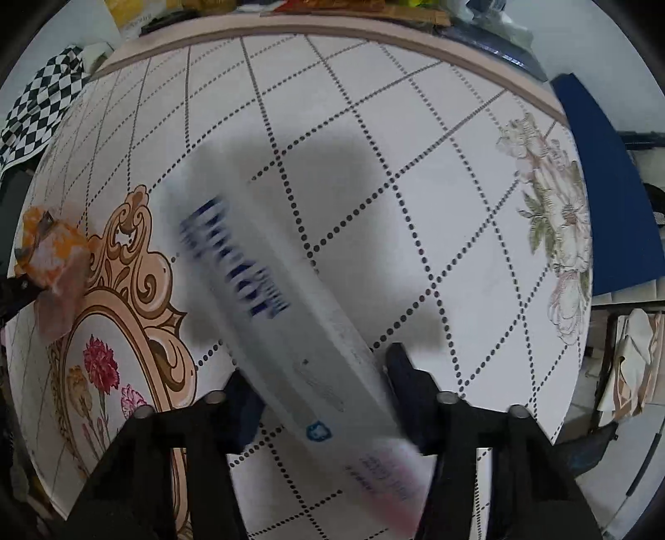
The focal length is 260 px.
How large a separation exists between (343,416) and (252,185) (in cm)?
12.6

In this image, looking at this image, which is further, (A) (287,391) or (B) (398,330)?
(B) (398,330)

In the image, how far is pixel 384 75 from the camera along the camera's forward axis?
0.143 metres

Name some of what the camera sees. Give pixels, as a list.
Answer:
- blue chair (611, 195)

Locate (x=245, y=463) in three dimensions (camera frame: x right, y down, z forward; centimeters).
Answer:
(-4.9, 10.5, 11.6)

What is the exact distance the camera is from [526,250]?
0.130 m

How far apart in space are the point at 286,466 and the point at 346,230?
0.135m

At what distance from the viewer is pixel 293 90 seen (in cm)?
14.2

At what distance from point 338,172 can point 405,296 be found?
7.7cm

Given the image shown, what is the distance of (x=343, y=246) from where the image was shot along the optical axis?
0.131 metres

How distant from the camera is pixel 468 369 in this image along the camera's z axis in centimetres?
12.4

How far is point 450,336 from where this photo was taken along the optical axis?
0.417 ft

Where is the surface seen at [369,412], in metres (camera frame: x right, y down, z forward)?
(0.013, 0.042, 0.076)

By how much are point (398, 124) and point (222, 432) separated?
0.180 metres

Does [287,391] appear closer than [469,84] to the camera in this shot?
Yes

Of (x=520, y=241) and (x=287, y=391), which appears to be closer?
(x=287, y=391)

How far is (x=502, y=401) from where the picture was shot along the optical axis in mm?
122

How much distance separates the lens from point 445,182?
0.439 feet
